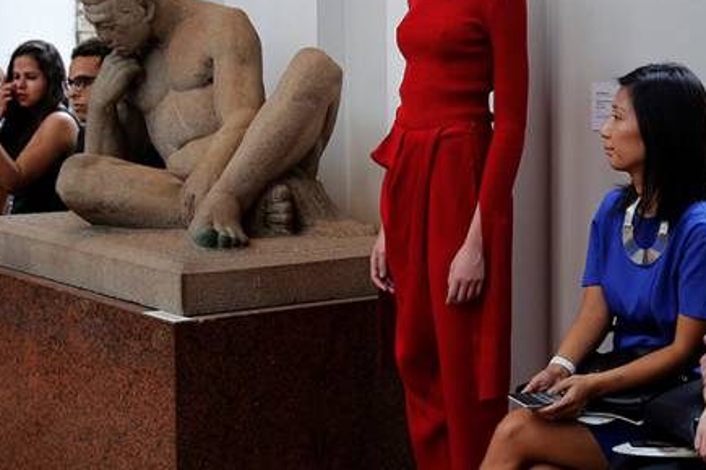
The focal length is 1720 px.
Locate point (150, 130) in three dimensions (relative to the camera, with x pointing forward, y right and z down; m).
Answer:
(5.31, -0.61, -0.32)

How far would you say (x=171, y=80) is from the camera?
206 inches

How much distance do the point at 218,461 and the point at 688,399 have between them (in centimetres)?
147

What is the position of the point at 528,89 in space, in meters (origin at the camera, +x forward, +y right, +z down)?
(4.45, 0.45, -0.38)

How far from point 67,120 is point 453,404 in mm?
2491

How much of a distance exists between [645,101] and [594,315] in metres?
0.52

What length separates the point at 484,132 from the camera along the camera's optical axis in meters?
4.39

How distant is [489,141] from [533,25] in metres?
0.46

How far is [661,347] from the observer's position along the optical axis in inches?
150

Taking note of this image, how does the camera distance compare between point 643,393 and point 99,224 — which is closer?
point 643,393

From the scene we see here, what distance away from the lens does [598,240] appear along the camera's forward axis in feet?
12.9

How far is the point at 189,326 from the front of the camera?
174 inches

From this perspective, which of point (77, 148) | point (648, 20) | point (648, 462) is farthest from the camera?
point (77, 148)

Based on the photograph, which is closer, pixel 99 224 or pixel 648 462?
pixel 648 462

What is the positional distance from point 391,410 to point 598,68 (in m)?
1.11

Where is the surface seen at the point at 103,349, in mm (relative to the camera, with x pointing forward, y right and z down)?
(4723, -672, 309)

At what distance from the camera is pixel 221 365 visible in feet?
14.7

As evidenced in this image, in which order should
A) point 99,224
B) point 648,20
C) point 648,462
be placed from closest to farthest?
point 648,462, point 648,20, point 99,224

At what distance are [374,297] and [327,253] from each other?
18 cm

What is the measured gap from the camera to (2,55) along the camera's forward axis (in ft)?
30.7

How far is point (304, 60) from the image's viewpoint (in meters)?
4.86

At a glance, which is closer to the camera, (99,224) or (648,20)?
(648,20)

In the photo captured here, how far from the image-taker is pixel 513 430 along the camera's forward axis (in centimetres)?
380
